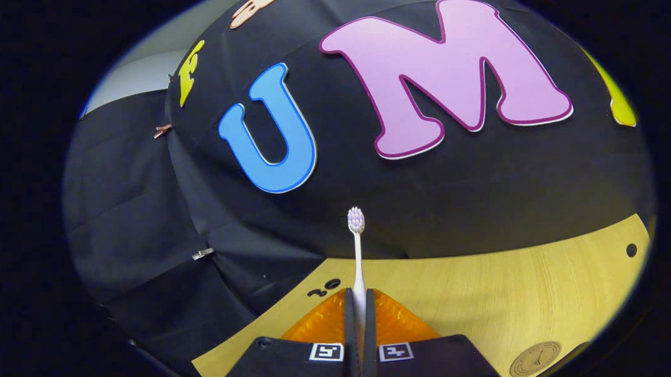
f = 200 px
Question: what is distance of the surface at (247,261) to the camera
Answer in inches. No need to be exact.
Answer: Maybe 29 inches.

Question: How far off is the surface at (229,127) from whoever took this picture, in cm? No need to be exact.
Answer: It's about 48 centimetres away.

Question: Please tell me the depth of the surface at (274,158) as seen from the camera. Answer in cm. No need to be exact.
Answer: It's 47 centimetres away.

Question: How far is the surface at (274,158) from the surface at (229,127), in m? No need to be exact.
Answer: Around 0.19 metres.

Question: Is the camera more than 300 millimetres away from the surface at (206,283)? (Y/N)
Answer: Y

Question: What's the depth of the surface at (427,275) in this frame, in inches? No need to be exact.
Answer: Its depth is about 16 inches.

